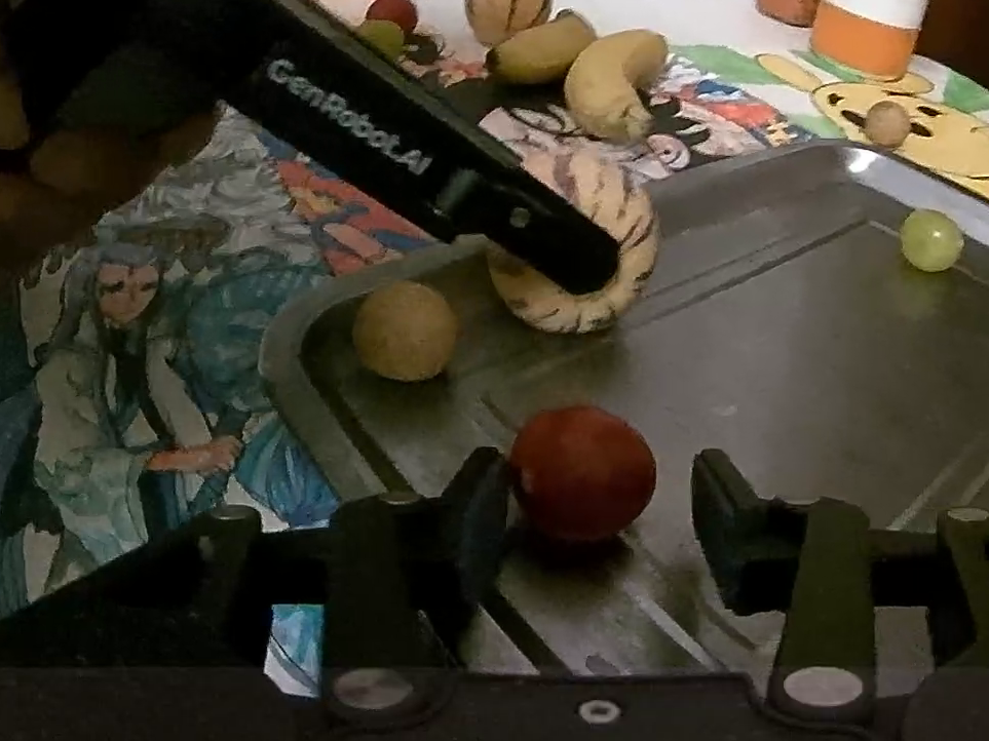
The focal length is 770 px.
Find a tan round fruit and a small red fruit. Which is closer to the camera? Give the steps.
Tan round fruit: at (405, 333), depth ~ 19.8 cm
Small red fruit: at (581, 466), depth ~ 14.2 cm
Compare the depths: 14.2 < 19.8
Closer: small red fruit
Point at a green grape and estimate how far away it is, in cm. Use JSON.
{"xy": [929, 239], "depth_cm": 28.4}
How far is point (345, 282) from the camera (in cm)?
21.9
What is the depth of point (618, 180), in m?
0.21
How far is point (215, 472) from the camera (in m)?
0.17
